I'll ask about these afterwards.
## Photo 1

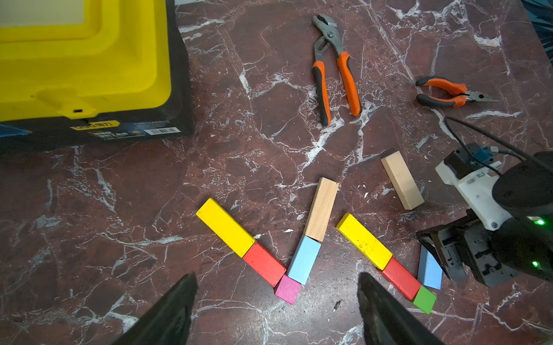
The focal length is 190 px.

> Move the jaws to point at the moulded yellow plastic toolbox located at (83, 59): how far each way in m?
left: 0.134 m; up: 0.093 m
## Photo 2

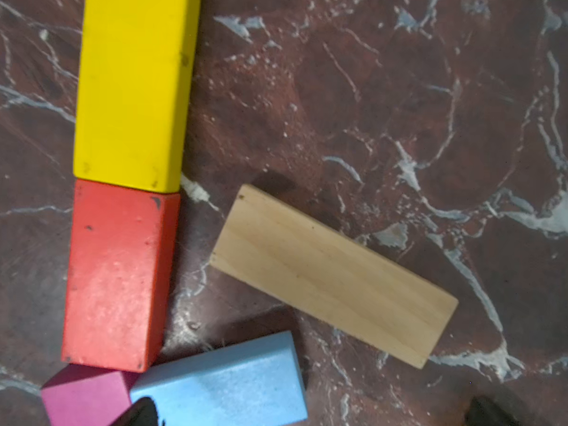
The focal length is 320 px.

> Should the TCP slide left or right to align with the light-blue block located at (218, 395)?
left
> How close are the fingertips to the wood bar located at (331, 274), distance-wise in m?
around 0.041 m
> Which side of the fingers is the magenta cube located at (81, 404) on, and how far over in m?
left: 0.083 m
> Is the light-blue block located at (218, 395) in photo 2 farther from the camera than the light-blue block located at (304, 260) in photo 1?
no
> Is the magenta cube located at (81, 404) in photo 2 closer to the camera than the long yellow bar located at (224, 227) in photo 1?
yes
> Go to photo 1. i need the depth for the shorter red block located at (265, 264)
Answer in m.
around 0.282 m
